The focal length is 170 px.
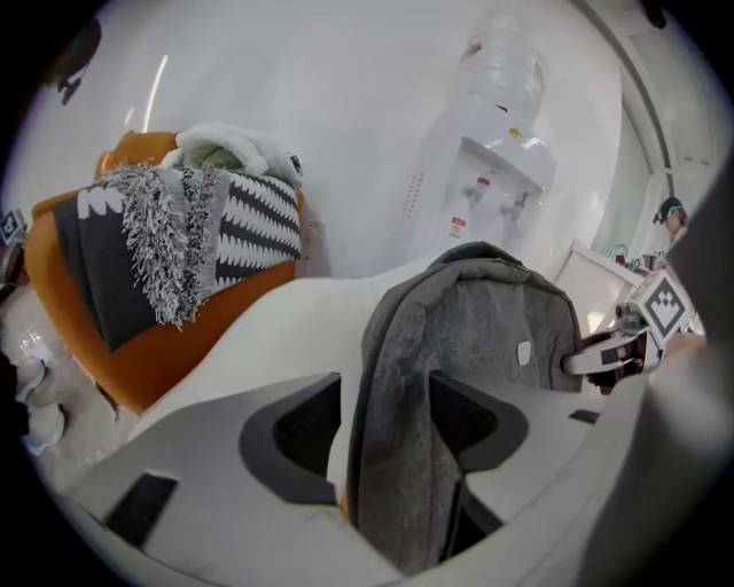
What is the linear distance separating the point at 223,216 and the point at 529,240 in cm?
62.7

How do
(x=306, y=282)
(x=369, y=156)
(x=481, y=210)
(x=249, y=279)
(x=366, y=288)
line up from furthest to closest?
(x=369, y=156) > (x=481, y=210) > (x=249, y=279) > (x=366, y=288) > (x=306, y=282)

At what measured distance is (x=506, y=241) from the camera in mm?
355

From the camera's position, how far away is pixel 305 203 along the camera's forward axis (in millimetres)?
548

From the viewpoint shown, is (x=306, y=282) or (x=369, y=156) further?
(x=369, y=156)

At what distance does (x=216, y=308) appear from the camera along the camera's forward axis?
205 millimetres

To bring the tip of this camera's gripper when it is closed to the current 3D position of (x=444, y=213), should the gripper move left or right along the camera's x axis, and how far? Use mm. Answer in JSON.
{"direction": "right", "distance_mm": 134}

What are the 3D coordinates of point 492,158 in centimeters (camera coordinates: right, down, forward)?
(23.1, -25.7, 24.9)

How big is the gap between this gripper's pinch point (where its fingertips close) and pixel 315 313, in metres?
0.106

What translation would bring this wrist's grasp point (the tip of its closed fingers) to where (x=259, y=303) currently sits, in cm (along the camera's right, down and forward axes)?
(-13.1, -3.9, 5.6)

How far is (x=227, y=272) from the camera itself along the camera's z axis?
0.203 metres

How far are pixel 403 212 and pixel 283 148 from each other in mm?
475

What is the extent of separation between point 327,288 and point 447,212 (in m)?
0.283

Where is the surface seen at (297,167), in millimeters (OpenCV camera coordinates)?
(-258, -412, 484)

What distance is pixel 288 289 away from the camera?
184mm

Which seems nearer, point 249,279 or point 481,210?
point 249,279

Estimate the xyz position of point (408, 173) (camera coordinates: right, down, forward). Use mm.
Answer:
(115, -387, 506)

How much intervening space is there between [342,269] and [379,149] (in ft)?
1.467

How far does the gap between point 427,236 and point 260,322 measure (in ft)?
1.022

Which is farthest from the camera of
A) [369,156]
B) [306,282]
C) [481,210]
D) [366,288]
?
[369,156]

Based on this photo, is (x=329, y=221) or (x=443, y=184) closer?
(x=443, y=184)

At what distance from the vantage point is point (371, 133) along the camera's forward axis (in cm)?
44.4

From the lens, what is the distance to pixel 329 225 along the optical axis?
1.921 feet

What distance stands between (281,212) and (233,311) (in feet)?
0.786

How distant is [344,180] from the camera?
20.34 inches

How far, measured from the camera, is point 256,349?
0.143 metres
